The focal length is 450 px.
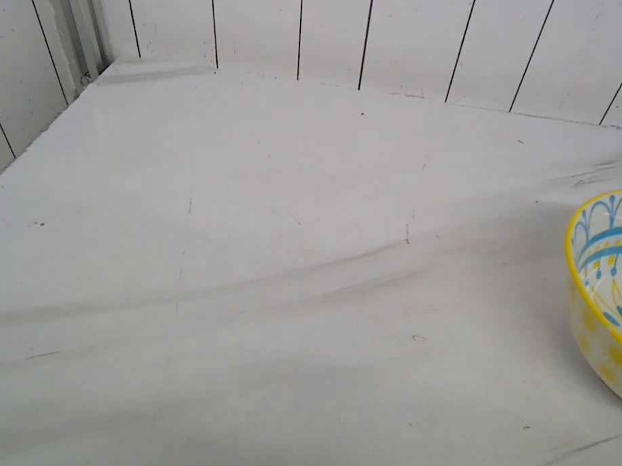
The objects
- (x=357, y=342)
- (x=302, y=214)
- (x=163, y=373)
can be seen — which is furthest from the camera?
(x=302, y=214)

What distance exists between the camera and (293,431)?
0.602ft

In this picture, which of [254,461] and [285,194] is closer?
[254,461]

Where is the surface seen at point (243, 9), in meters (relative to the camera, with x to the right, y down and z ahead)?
(-0.059, -0.180, 0.398)

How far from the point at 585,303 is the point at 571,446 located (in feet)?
0.188

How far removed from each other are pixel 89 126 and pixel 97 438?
22.5 cm

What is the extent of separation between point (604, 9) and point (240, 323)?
35.4 cm

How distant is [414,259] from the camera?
0.257 m

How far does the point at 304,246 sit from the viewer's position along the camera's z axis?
0.841 feet

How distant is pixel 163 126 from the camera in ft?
1.086

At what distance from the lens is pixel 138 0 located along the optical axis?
40.4cm

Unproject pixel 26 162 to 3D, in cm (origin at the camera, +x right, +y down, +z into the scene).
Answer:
(-18.8, -4.3, 29.3)

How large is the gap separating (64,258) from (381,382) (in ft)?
0.570

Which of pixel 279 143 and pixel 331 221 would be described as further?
pixel 279 143

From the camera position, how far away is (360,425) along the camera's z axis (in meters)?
0.188

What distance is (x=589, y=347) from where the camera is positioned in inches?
7.52

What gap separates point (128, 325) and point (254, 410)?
0.240ft

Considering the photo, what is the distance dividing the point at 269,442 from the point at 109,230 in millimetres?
147

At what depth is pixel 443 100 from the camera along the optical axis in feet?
1.370

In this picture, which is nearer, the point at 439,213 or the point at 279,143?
the point at 439,213

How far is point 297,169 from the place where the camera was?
1.003 ft

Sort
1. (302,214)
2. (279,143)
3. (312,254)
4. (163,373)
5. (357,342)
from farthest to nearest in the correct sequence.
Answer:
(279,143) > (302,214) > (312,254) > (357,342) > (163,373)

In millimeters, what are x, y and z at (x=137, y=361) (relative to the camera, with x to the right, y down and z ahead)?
(-78, 55, 198)
